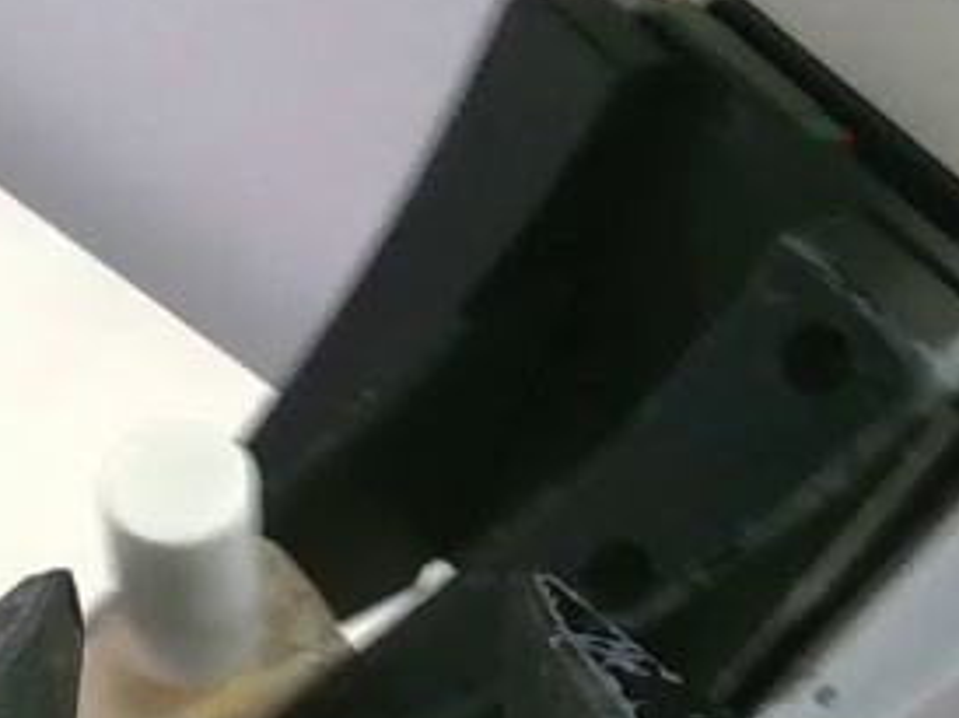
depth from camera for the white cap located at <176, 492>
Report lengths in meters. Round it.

It's about 0.14 meters away.

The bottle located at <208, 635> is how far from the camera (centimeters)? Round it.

15 centimeters or so.

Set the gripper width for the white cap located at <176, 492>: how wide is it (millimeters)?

Looks like 15 millimeters.

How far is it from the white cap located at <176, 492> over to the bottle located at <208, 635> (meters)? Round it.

It's about 0.02 meters.

